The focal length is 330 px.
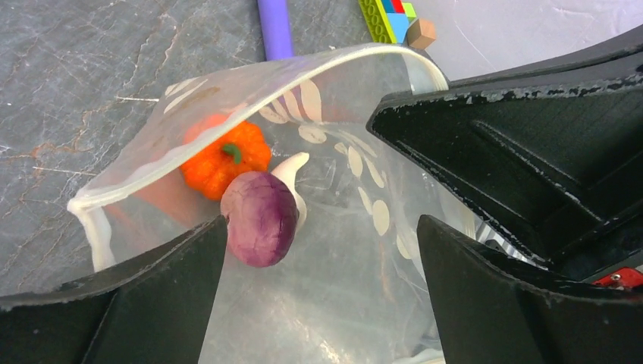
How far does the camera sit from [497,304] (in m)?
0.082

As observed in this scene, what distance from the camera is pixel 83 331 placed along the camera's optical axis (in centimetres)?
6.1

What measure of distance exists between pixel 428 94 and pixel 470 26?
18.33 inches

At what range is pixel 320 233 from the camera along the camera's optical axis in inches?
14.22

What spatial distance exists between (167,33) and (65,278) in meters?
0.251

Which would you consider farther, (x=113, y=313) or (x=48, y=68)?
(x=48, y=68)

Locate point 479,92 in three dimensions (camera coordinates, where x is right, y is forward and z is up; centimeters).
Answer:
(4.9, 10.4, 2.9)

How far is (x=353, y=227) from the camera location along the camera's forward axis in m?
0.382

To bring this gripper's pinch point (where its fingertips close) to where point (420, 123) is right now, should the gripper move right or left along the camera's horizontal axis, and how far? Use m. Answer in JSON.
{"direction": "right", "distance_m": 0.035}

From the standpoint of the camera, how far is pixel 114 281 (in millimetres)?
78

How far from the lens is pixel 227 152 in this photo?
0.914 ft

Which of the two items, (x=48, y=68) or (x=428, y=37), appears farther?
(x=428, y=37)

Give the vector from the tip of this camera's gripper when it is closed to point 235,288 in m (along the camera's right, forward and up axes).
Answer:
(-0.085, 0.160, -0.081)

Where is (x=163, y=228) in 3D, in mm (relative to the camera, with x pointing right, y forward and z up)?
(-148, 295, -41)

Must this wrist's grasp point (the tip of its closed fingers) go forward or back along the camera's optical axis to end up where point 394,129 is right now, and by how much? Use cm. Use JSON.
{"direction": "back", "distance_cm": 2.8}

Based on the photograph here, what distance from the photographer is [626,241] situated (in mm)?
94

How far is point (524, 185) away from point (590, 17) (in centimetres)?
44.2

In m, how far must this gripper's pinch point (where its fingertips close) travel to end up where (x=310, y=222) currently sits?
0.213

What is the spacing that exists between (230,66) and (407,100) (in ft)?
0.985

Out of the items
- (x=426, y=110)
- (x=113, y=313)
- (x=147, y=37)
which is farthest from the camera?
(x=147, y=37)

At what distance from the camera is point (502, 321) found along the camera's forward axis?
7.9 centimetres

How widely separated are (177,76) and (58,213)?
165mm

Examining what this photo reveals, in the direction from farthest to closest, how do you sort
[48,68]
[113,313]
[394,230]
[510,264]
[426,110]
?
[394,230] → [48,68] → [426,110] → [510,264] → [113,313]

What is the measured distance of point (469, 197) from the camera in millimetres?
121

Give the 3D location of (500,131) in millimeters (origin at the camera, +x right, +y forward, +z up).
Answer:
(57, 108, 17)

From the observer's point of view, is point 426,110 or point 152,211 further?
point 152,211

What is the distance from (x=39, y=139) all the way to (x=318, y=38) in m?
0.317
